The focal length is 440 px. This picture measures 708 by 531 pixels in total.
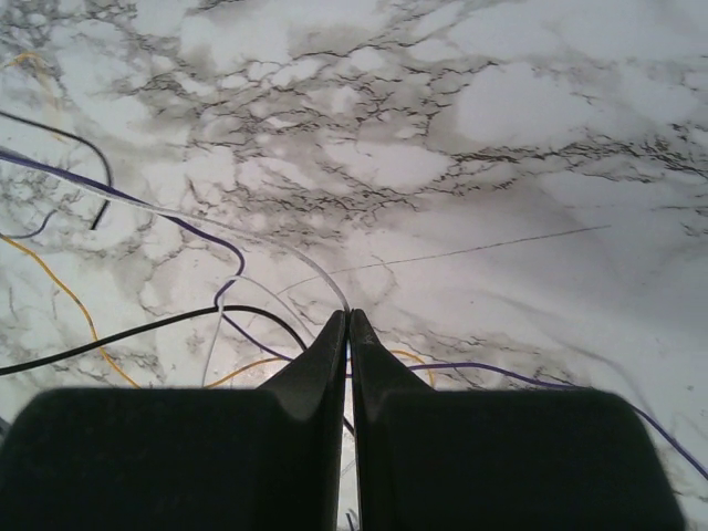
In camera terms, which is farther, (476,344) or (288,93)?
(288,93)

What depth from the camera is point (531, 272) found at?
21.9 centimetres

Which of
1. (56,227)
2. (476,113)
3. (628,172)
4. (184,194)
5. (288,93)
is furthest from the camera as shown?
(56,227)

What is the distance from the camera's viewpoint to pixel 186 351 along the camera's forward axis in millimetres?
301

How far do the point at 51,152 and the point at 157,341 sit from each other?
0.19 metres

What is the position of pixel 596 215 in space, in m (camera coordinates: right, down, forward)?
(0.116, -0.025, 0.208)

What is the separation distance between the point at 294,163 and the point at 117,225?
0.514ft

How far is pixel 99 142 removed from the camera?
33.5 cm

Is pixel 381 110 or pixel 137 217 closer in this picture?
pixel 381 110

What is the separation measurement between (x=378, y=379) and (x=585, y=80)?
0.657ft

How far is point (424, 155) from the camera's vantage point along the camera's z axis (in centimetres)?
24.0

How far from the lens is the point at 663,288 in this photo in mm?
198

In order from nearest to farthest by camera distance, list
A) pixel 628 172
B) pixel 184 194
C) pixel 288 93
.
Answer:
pixel 628 172 < pixel 288 93 < pixel 184 194

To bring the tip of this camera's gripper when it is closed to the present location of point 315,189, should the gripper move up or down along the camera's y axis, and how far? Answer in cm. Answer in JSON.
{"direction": "up", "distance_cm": 6.5}

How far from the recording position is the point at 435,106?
238 mm

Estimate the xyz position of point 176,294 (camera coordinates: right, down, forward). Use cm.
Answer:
(-12.6, 1.9, 30.5)

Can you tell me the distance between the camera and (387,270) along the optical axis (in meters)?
0.25

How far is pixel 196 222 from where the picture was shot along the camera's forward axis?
29.9cm

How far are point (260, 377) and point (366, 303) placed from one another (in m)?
0.09

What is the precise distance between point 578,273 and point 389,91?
0.14 metres

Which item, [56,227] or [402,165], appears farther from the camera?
[56,227]

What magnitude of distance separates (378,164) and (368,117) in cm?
2.8

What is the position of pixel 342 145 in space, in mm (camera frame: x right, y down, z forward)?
(-8, -73, 258)

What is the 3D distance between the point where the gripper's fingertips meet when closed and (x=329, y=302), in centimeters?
11.3

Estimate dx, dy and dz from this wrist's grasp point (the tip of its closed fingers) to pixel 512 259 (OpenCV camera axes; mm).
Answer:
(86, -22, 74)

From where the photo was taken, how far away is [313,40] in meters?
0.27

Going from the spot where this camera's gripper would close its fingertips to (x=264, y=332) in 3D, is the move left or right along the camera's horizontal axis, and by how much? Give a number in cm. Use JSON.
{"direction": "left", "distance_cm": 5.3}
